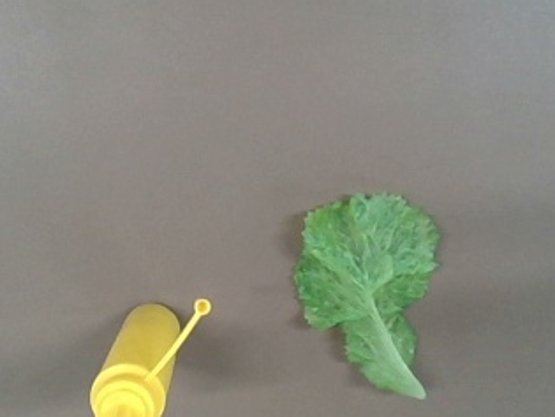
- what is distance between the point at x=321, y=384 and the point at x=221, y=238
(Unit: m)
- 0.152 meters or so.
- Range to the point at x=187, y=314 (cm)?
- The depth is 56.2 centimeters.
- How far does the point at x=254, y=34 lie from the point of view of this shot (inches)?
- The point at x=254, y=34 sits about 20.9 inches away.
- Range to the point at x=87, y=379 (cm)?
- I'd say 56.4 centimeters.
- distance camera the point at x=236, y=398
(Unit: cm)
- Maybe 57.7 centimeters.
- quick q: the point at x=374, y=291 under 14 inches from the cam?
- No
